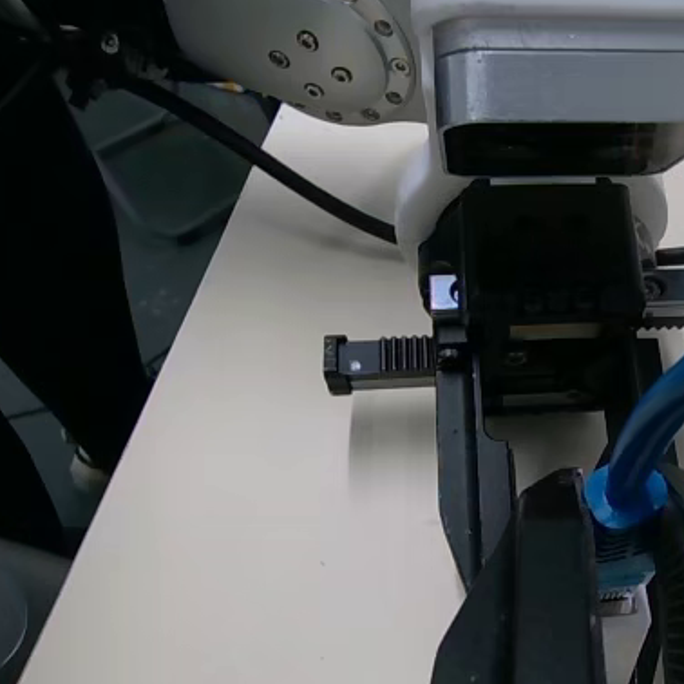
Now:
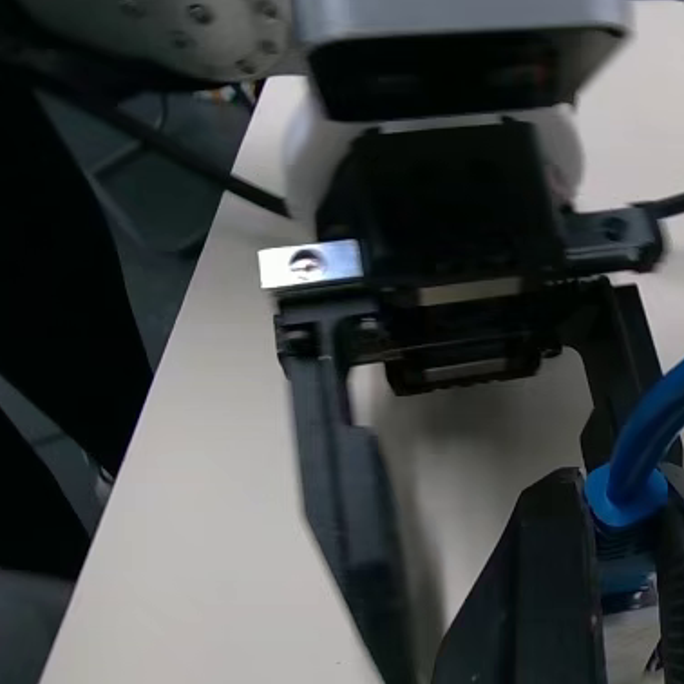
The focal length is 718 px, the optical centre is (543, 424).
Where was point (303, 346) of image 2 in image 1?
moved
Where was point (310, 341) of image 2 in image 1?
moved
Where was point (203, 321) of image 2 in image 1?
[220, 309]
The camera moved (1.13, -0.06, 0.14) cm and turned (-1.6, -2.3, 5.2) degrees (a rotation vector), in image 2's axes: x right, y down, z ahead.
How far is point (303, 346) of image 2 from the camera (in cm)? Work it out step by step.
In image 1: it moved, so can't triangulate
Depth ≈ 12.7 cm
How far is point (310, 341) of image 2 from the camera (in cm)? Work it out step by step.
In image 1: it moved, so can't triangulate
Depth ≈ 12.7 cm
